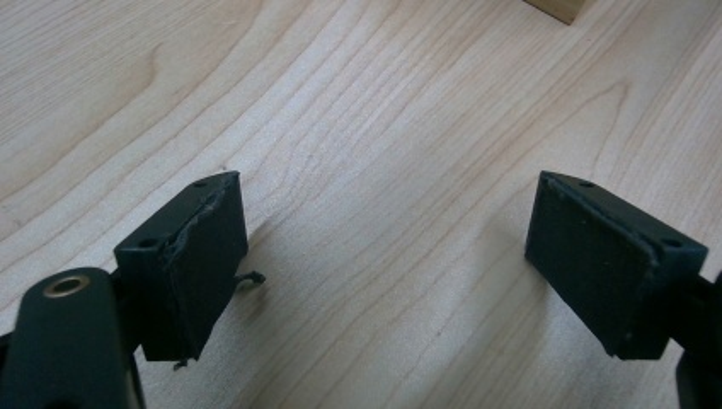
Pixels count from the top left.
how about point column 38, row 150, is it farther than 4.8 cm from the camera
yes

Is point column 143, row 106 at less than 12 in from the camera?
yes

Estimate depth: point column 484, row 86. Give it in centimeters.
It's roughly 12.5 cm from the lens.

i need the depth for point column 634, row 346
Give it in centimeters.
Maybe 6.1 cm.

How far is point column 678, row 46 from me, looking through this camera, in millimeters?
It's roughly 133 mm from the lens.

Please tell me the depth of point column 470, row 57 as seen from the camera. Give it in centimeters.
13.0 cm or so.

